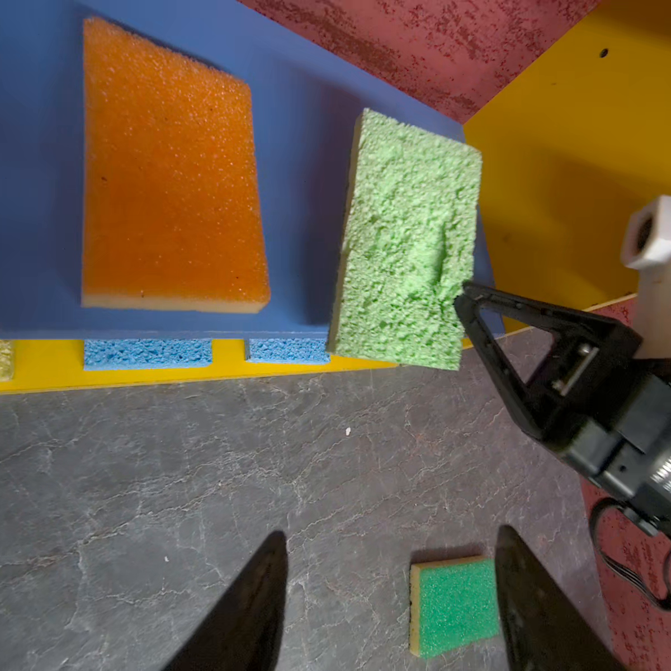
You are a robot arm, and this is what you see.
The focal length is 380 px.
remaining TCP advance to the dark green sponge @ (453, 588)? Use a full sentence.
Along the tool axis, the dark green sponge @ (453, 588) sits beyond the tool tip by 17.6 centimetres.

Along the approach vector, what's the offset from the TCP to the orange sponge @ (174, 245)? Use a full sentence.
Along the gripper's pointing direction, the orange sponge @ (174, 245) lies ahead of the fingertips by 9.6 centimetres.

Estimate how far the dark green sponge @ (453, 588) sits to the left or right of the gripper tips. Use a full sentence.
The left-right offset of the dark green sponge @ (453, 588) with respect to the end effector is 6.4 centimetres right.

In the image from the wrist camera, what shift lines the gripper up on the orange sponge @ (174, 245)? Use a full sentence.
In the wrist camera view, aligning the jaws with the orange sponge @ (174, 245) takes a move of 9.2 centimetres left and 4.7 centimetres up.

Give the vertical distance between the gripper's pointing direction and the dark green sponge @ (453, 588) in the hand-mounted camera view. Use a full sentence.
Measured in the wrist cam image, the dark green sponge @ (453, 588)'s vertical distance from the end effector's aim line is 31.2 centimetres down.

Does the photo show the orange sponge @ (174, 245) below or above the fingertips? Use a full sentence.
In the photo, the orange sponge @ (174, 245) is above the fingertips.

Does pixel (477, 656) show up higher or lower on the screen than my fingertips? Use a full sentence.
In the photo, pixel (477, 656) appears lower than the fingertips.

